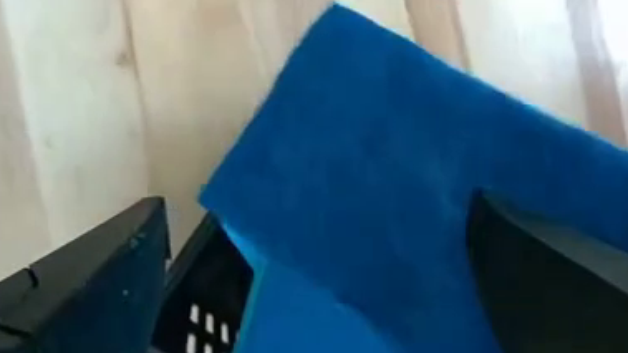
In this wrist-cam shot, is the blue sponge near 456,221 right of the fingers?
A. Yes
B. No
A
